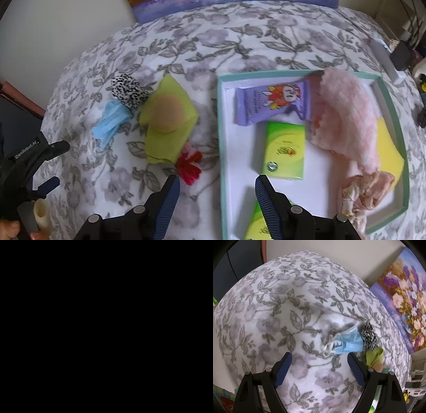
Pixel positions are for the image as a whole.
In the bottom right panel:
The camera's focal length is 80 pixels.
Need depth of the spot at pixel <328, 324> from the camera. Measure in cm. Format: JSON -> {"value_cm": 22}
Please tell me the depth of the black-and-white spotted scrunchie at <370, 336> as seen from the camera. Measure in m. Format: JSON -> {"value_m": 0.19}
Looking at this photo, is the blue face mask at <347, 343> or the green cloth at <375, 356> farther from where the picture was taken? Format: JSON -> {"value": "green cloth"}
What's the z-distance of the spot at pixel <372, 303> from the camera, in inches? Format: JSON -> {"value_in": 12}
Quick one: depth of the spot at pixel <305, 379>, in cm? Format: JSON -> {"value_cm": 17}
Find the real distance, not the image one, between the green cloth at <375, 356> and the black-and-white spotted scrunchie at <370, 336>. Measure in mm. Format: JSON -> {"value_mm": 76}
